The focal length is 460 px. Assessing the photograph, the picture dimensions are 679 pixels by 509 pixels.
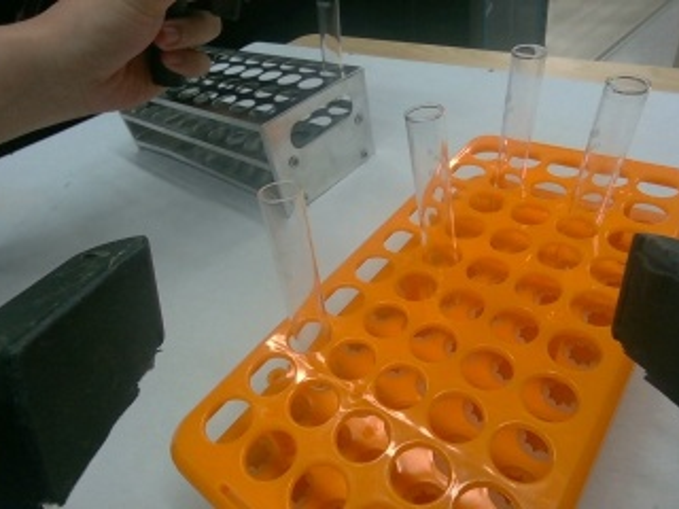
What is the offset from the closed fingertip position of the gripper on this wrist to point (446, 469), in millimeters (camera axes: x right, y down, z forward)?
(21, 61, 30)

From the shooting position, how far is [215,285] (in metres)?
0.30

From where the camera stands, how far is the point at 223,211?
14.41 inches

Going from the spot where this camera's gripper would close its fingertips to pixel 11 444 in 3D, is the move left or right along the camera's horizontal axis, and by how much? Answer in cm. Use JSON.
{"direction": "left", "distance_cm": 5.2}

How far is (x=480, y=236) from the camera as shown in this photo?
21.4 cm

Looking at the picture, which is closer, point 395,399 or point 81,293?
point 81,293

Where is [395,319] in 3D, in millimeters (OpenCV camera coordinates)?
(24, 27, 193)

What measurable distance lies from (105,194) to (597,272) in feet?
1.33

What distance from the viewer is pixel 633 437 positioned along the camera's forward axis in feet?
0.60

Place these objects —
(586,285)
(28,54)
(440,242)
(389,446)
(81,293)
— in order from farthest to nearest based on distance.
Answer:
(28,54) > (440,242) > (586,285) > (389,446) > (81,293)

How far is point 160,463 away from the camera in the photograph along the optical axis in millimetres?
214

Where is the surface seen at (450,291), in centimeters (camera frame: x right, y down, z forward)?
(4.7, 1.6, 19.3)

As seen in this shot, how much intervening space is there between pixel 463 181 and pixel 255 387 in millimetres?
153

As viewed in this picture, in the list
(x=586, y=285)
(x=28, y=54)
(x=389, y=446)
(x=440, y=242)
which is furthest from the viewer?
(x=28, y=54)

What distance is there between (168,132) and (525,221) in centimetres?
31.7

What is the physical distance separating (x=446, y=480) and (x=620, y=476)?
85 mm

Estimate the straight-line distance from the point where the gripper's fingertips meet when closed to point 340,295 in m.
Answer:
0.10

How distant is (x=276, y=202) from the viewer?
15.1 cm

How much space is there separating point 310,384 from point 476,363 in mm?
62

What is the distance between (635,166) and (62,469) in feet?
0.87

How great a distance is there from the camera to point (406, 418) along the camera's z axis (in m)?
0.15

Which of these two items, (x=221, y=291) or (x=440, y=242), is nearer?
(x=440, y=242)

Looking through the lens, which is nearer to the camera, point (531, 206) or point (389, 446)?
point (389, 446)

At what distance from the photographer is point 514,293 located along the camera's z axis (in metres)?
0.19

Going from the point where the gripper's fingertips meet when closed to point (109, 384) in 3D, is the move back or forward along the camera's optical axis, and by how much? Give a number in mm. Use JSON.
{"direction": "back", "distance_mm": 40}

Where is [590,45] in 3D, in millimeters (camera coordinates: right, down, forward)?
(1219, -1013, 2179)

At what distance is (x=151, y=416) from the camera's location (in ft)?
0.77
